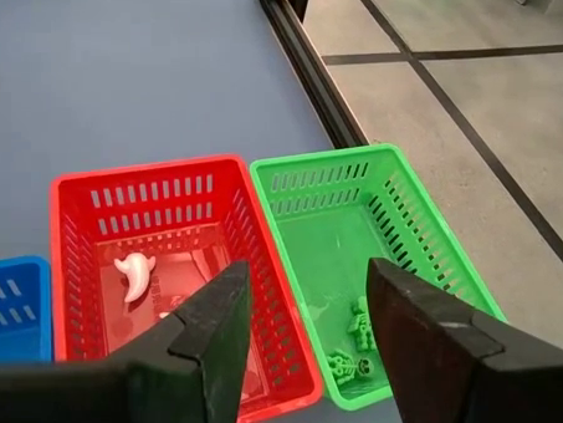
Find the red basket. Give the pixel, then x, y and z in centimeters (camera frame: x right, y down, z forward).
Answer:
[170, 279], at (-7.2, 4.4, 26.1)

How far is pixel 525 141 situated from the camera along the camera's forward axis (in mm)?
1824

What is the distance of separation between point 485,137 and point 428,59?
1.829 feet

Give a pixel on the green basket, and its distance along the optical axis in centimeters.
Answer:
(370, 229), 31.4 centimeters

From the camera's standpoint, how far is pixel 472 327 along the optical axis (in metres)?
0.07

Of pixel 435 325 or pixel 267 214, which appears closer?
pixel 435 325

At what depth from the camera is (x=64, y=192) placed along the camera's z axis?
22.4cm

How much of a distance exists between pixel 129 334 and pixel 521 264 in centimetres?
149.0

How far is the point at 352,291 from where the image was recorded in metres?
0.28

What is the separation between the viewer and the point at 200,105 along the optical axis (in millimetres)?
365

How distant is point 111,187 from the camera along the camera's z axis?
23.9 cm

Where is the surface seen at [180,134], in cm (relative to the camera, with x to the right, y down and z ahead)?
(-8.5, -6.4, 34.0)

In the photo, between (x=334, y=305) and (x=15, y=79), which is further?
(x=15, y=79)

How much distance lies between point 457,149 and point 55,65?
1.64m

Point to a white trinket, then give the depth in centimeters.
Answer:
(131, 273), 24.6 centimeters

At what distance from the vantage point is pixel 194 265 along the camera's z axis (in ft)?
0.89

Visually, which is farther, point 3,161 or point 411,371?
point 3,161

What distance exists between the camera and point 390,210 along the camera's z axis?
301 mm

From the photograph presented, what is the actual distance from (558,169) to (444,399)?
6.711ft

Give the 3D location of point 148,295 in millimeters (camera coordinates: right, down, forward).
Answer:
(-84, 53, 252)
